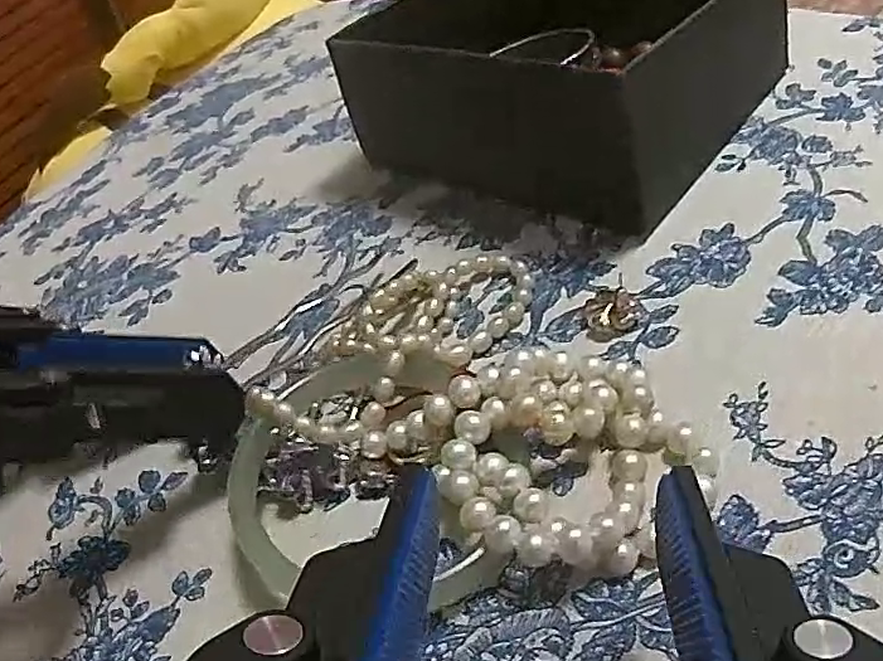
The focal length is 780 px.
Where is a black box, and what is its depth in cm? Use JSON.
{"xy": [610, 150], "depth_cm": 22.0}
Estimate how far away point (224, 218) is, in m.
0.299
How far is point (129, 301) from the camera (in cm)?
26.9
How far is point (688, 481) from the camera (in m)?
0.115
